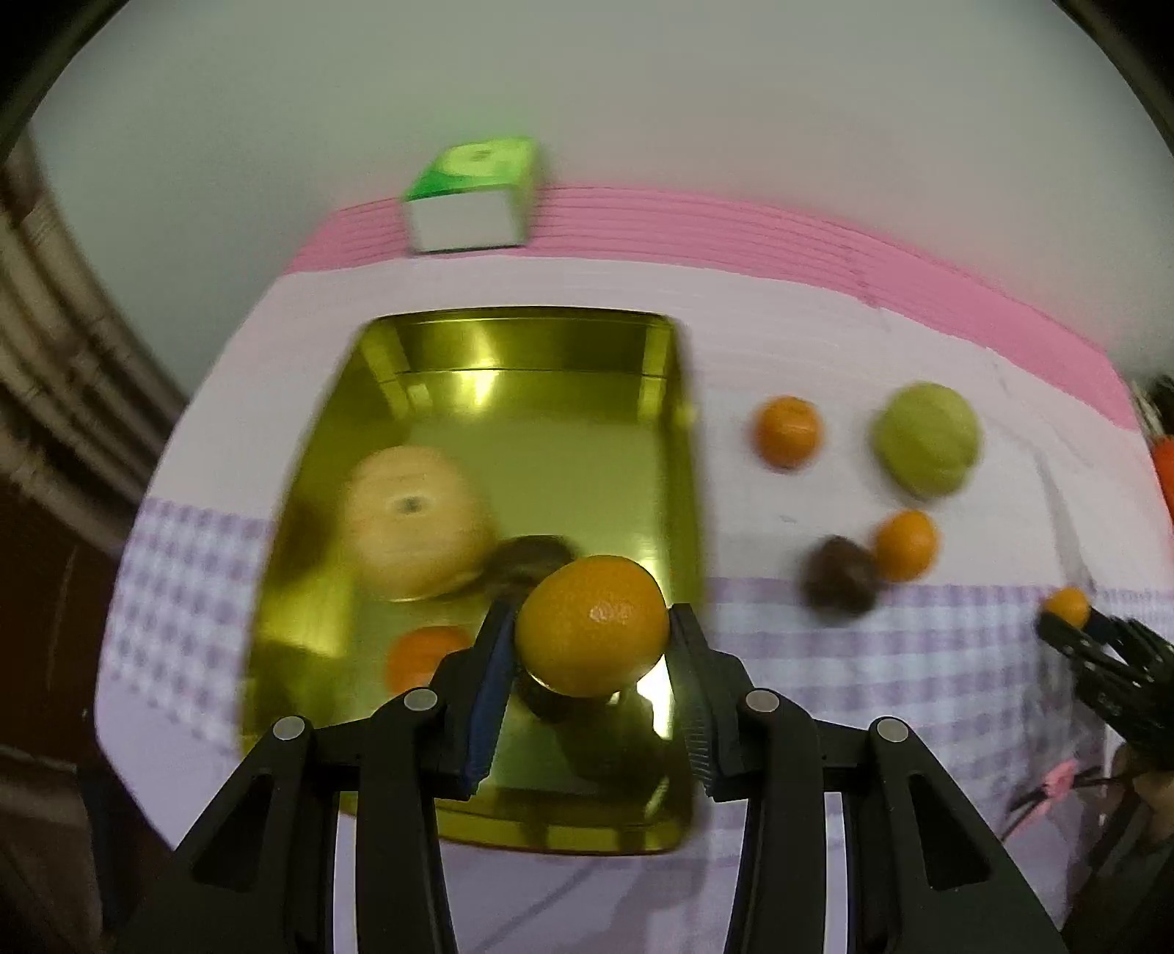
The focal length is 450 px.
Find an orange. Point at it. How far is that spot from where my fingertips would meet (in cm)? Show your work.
Where the fingertips would meet: pixel (587, 613), depth ≈ 13.1 cm
Orange: pixel (593, 627), depth ≈ 9.8 cm
Ahead = object depth - fingertip depth = 9.8 - 13.1 = -3.3 cm
Right of the fingertips ≈ 0.1 cm
Down from the fingertips ≈ -0.5 cm
Distance = √(ahead² + right² + down²) = √((-3.3)² + 0.1² + (-0.5)²) = 3.3 cm
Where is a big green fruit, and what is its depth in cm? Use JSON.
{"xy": [927, 439], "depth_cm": 18.8}
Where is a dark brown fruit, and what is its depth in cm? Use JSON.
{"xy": [841, 577], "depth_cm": 17.1}
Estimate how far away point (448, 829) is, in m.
0.119
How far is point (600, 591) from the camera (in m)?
0.102
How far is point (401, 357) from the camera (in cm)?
24.2
